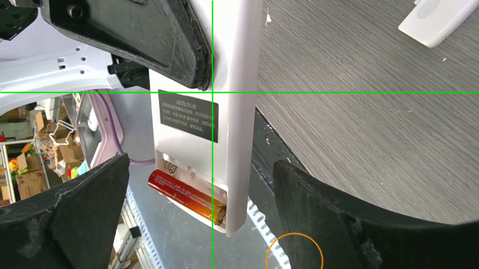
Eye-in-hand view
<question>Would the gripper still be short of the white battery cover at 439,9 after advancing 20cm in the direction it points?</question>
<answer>No.</answer>
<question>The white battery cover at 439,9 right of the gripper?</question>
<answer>Yes.</answer>
